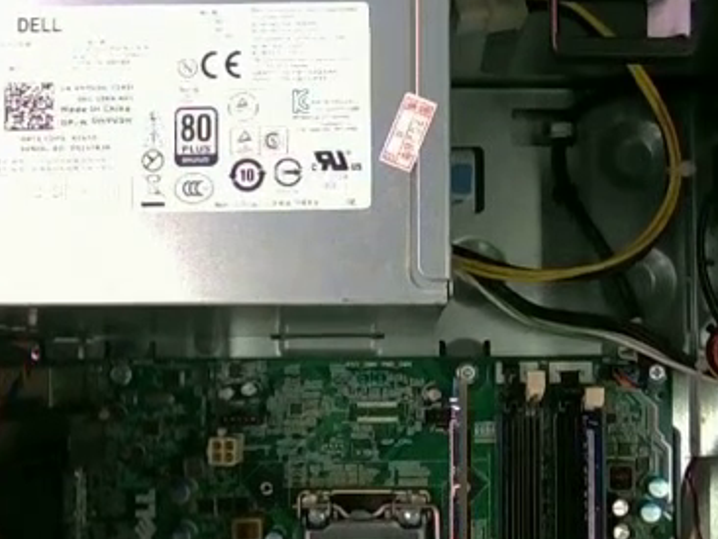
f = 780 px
depth to the spot at pixel 22,408 ... 26.1 cm
3D dist the spot at pixel 356,408 to the spot at pixel 22,408 ... 11.5 cm
which farther the spot at pixel 356,277 or the spot at pixel 93,422 ... The spot at pixel 93,422
the spot at pixel 356,277 → the spot at pixel 244,240 length ... 2.4 cm
lens-to-spot at pixel 356,408 distance ... 29.3 cm
3D dist the spot at pixel 93,422 to the spot at pixel 477,520 ... 15.1 cm
